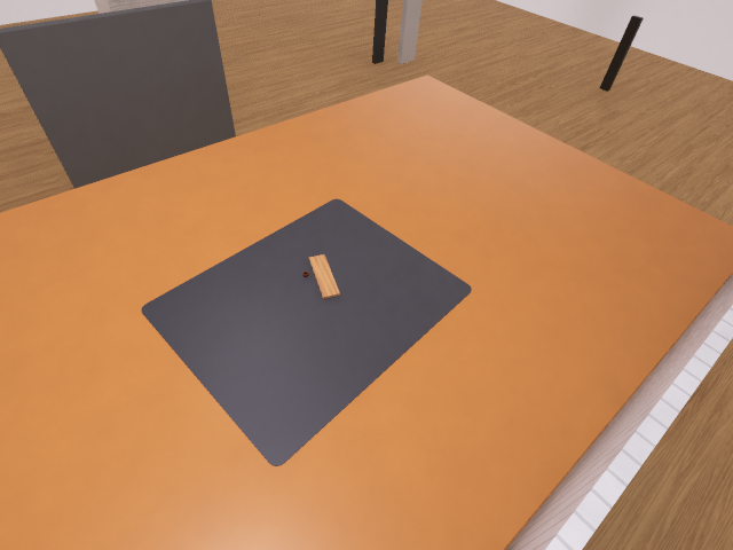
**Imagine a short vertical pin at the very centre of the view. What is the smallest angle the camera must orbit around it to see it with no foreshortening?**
roughly 47°

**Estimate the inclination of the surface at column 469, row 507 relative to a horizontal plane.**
roughly 0°

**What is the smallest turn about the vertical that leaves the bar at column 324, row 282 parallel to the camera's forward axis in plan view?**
roughly 22°

